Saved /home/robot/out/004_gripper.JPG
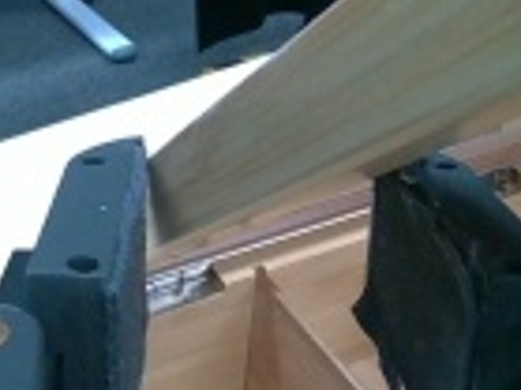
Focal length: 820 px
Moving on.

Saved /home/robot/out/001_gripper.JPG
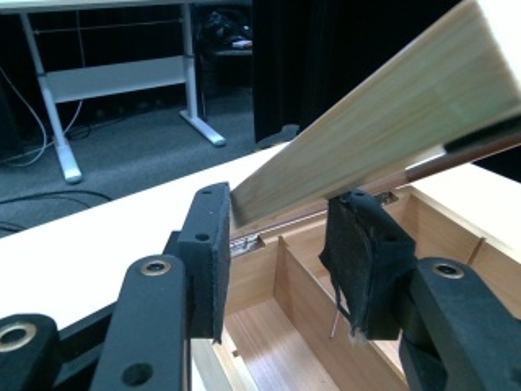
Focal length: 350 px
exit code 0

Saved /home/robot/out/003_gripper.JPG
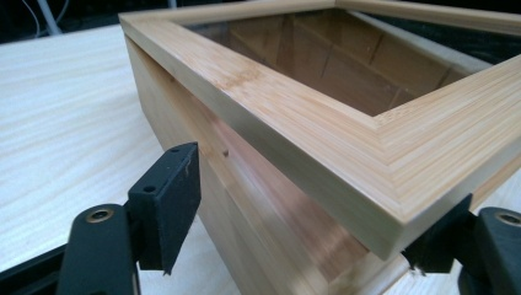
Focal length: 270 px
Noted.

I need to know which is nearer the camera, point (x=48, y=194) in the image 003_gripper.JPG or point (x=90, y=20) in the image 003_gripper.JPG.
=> point (x=48, y=194) in the image 003_gripper.JPG
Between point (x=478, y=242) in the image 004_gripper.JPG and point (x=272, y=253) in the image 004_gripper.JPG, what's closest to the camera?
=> point (x=478, y=242) in the image 004_gripper.JPG
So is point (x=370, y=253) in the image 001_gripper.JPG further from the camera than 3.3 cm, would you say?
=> yes
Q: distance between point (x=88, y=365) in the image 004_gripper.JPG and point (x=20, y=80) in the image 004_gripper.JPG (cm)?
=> 194.1 cm
